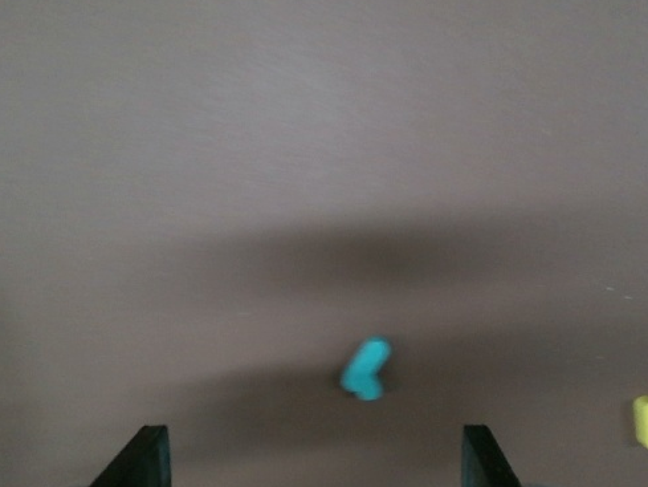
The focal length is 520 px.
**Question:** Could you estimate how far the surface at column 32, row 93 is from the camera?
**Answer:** 21.7 centimeters.

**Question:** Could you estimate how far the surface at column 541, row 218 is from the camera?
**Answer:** 22.0 centimeters.

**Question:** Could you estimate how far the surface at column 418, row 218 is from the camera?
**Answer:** 22.1 centimeters.

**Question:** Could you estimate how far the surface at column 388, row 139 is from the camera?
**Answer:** 21.7 centimeters.

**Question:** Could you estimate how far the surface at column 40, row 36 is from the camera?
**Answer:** 21.4 centimeters.

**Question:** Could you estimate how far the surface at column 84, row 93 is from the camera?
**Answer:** 21.6 centimeters.

